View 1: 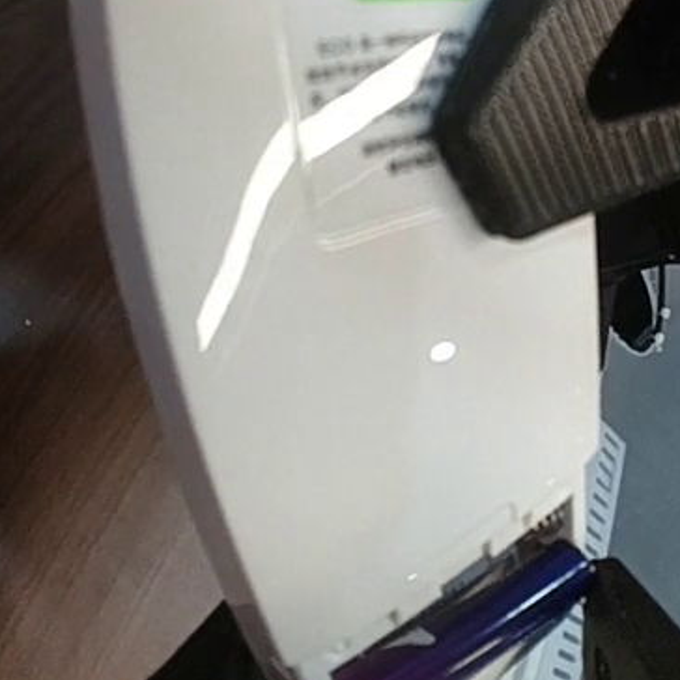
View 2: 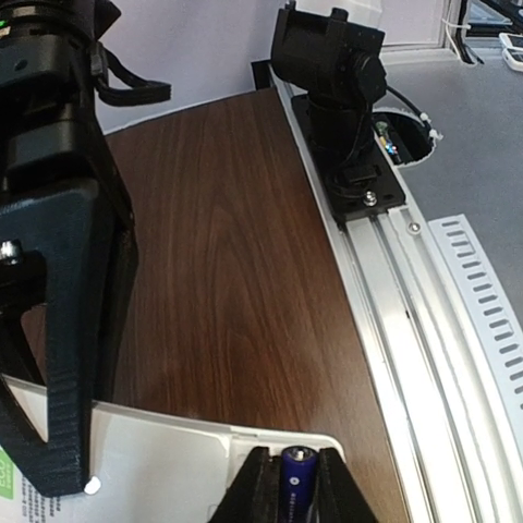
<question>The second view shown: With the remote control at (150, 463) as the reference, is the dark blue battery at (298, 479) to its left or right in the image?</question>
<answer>Right.</answer>
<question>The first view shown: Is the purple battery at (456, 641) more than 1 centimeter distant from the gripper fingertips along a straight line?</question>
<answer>Yes.</answer>
